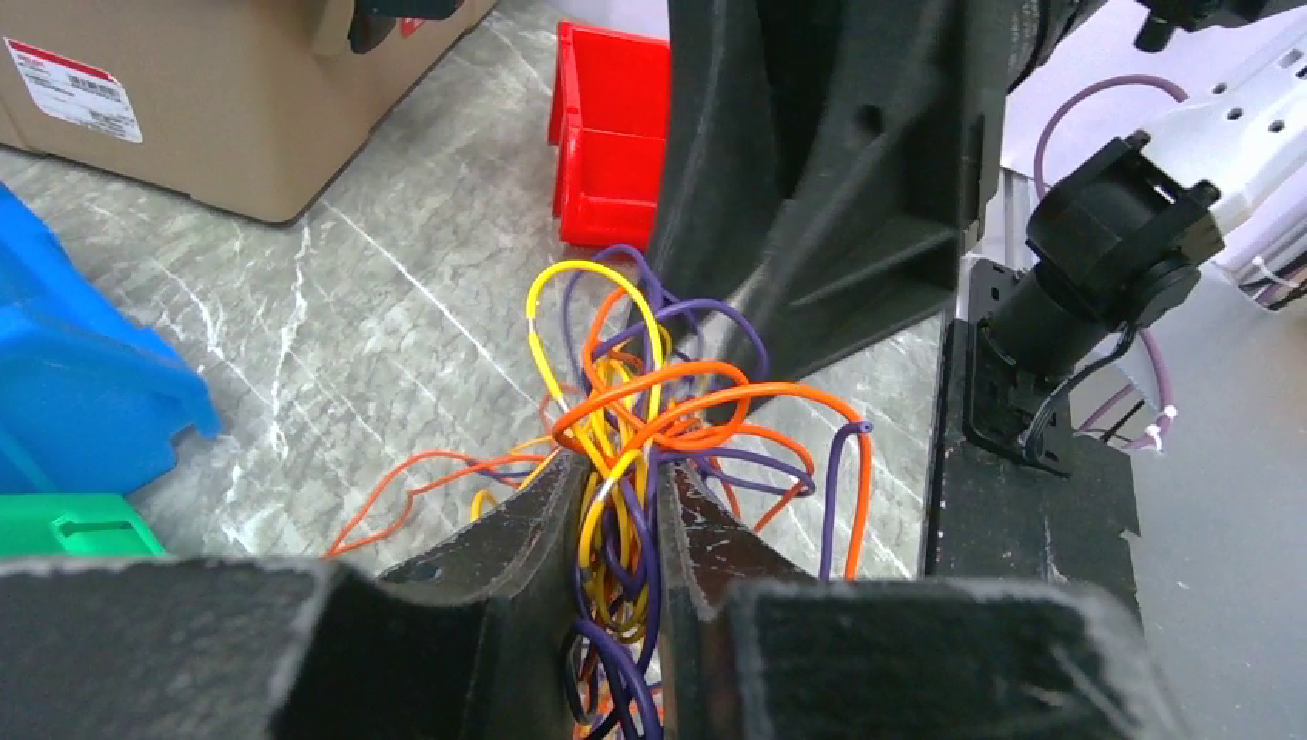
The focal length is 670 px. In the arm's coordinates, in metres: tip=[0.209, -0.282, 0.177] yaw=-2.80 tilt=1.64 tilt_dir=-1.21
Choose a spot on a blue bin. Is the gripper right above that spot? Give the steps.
Blue bin: pixel (102, 393)
Where the gripper would land: (552, 688)
Error right in the image ≈ -0.169 m
Error up in the image ≈ 0.058 m
Image right, in the arm's axes = (cos(yaw), sin(yaw)) = (cos(-2.80), sin(-2.80)) = (-0.942, -0.335)
Image up, in the arm's axes = (-sin(yaw), cos(yaw)) = (0.335, -0.942)
Move = error right × image right + error up × image up = -0.169 × (-0.942, -0.335) + 0.058 × (0.335, -0.942) = (0.179, 0.002) m
Goal = tip + move = (0.209, -0.282) + (0.179, 0.002) = (0.388, -0.280) m
Distance to move = √(0.179² + 0.002²) = 0.179 m
Lined up (within 0.02 m)? 0.179 ≥ 0.02, so no
